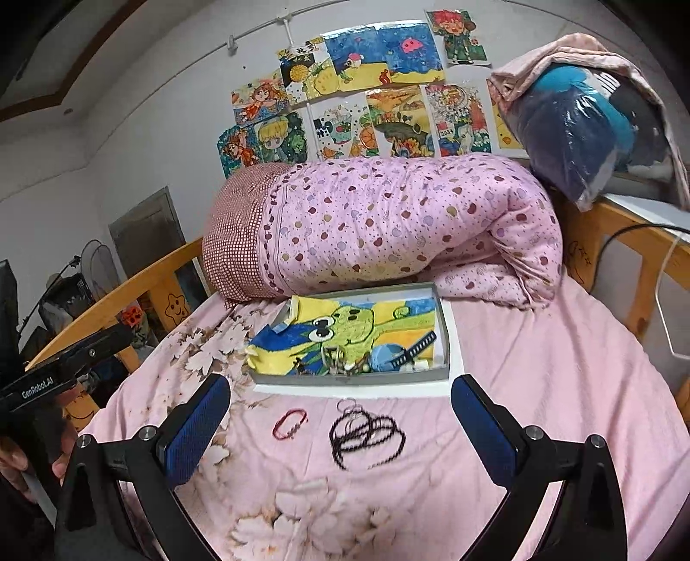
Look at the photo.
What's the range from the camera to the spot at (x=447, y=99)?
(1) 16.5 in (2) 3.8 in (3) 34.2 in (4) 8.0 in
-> (3) 34.2 in
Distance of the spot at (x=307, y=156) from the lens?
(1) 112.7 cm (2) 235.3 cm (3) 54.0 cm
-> (1) 112.7 cm
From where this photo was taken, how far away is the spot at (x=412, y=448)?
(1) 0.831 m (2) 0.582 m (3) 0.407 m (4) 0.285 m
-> (4) 0.285 m
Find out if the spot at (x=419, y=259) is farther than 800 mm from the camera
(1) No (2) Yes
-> (1) No
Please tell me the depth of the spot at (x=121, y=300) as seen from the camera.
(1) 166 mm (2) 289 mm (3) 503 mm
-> (3) 503 mm
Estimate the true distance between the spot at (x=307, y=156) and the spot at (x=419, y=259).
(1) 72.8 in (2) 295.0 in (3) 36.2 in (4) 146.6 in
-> (3) 36.2 in
